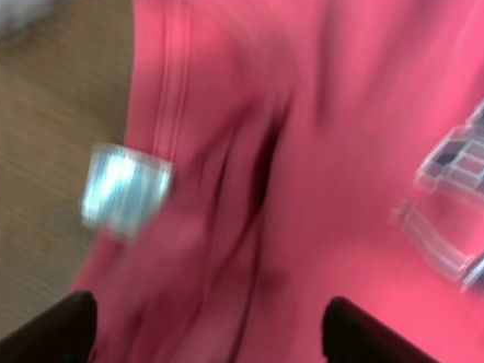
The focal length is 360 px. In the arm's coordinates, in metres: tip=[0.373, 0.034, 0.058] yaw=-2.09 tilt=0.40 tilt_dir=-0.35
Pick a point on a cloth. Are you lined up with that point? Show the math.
Cloth: pixel (310, 85)
Going straight down, the gripper lands at: (220, 251)
Gap right in the image ≈ 0.038 m
Gap up in the image ≈ 0.073 m
Image right, in the arm's axes = (cos(yaw), sin(yaw)) = (cos(-2.09), sin(-2.09)) = (-0.496, -0.868)
Image up, in the arm's axes = (-sin(yaw), cos(yaw)) = (0.868, -0.496)
Move = gap right * image right + gap up * image up = 0.038 * (-0.496, -0.868) + 0.073 * (0.868, -0.496) = (0.045, -0.069) m
Target = tip + move = (0.373, 0.034) + (0.045, -0.069) = (0.418, -0.035) m
Length of the move = sqrt(0.045^2 + (-0.069)^2) = 0.082 m
Lined up (within 0.02 m)? 0.082 >= 0.02, so no
